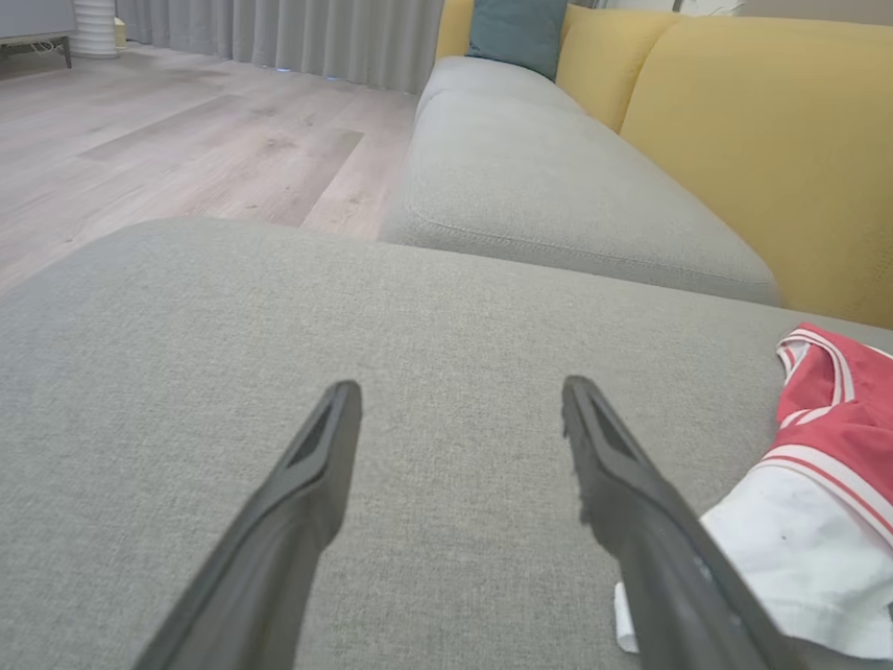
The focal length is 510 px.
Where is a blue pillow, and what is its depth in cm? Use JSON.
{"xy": [522, 2], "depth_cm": 243.4}
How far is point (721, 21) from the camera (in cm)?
114.9
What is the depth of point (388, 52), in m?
3.402
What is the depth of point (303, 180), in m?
1.683
